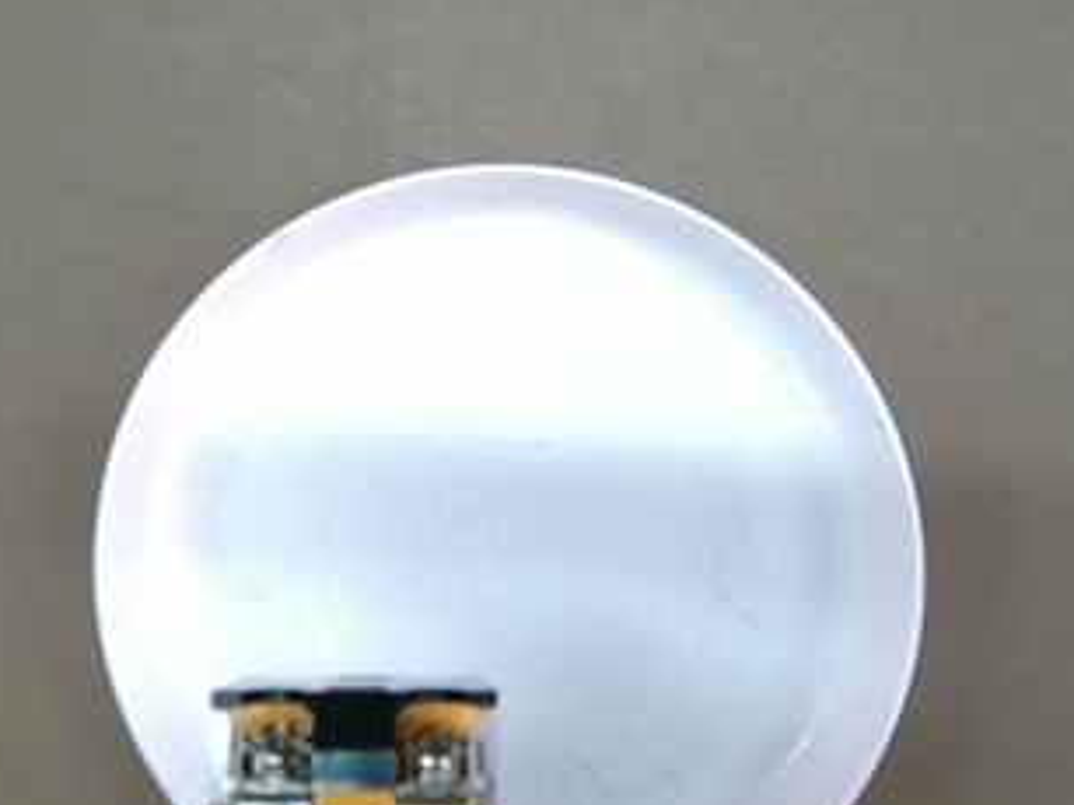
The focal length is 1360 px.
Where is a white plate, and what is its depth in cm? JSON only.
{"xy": [502, 425], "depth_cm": 30.5}
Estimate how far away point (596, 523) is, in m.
0.31
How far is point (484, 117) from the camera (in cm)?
30.7
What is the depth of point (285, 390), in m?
0.31
